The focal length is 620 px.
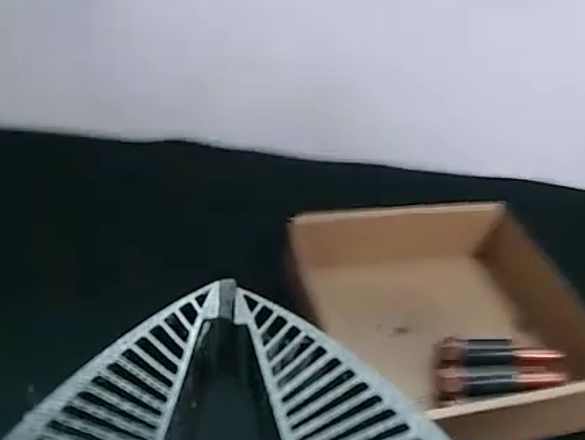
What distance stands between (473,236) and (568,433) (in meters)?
0.134

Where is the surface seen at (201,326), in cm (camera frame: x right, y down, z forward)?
(-1.6, 1.9, 11.2)

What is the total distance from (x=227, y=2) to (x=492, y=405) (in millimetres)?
314

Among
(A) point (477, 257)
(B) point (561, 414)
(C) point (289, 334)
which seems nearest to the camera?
(C) point (289, 334)

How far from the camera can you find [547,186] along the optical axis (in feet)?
1.690

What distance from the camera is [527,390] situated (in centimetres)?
33.8

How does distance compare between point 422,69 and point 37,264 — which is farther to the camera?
point 422,69

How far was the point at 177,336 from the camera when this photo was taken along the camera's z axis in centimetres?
10.9

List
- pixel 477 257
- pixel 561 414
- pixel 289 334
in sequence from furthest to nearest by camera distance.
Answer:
pixel 477 257
pixel 561 414
pixel 289 334

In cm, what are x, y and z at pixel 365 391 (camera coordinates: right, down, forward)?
(1.1, 2.6, 9.4)

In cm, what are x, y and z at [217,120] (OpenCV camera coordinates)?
(-6.0, -8.0, 49.1)

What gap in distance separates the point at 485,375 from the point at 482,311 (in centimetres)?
6.1

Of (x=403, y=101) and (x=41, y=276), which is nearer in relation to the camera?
(x=41, y=276)

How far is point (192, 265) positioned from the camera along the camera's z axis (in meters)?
0.376

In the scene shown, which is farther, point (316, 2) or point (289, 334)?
point (316, 2)

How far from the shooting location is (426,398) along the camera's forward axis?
0.329 metres

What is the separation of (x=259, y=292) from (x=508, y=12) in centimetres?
27.2

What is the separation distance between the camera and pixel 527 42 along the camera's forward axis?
460mm

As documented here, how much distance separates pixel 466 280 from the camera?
1.338ft

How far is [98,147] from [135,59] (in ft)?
0.237

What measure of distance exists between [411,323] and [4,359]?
222 millimetres

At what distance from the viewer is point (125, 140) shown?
474 mm

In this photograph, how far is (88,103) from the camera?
479 mm
